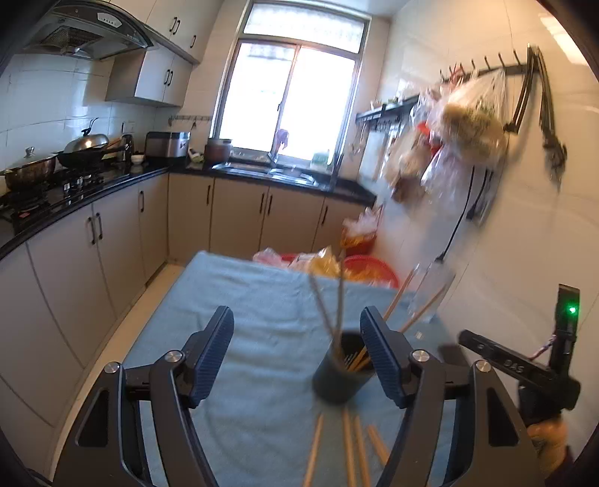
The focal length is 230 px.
The spot at pixel x=477, y=257 has a depth from the camera of 56 centimetres.
The estimated depth of the spot at pixel x=310, y=70 from the camera is 159 centimetres.
The estimated depth of the spot at pixel x=259, y=315 from the camera is 45 centimetres.
Of the spot at pixel x=395, y=190 and the spot at pixel x=183, y=389, the more distant from the viewpoint is the spot at pixel x=395, y=190.
The image puts the spot at pixel x=430, y=159 at a depth of 81 centimetres.
